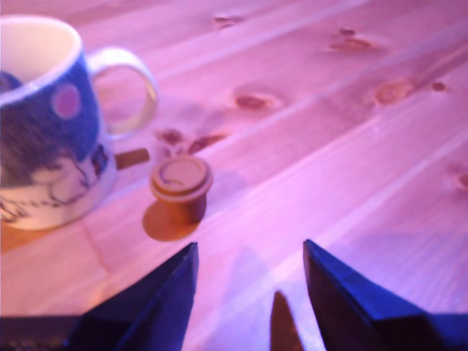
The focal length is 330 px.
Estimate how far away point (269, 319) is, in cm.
14.3
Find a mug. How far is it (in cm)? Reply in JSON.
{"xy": [44, 125], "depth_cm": 13.4}
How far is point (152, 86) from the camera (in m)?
0.176
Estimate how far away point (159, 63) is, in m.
0.291
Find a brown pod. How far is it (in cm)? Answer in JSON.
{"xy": [180, 191], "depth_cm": 15.2}
